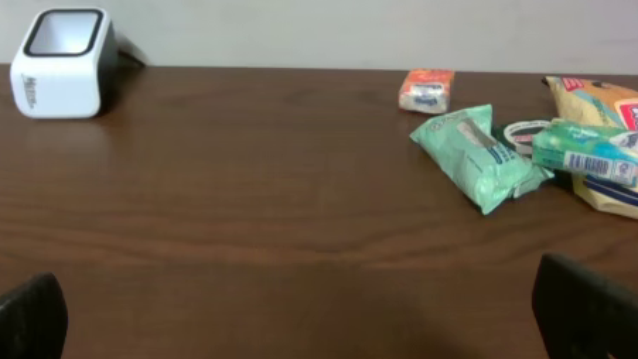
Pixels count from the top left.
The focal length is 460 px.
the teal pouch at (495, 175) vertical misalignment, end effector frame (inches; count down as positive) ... 4.2
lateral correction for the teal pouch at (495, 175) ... right
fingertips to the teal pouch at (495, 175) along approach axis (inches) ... 9.7
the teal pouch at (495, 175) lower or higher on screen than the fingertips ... higher
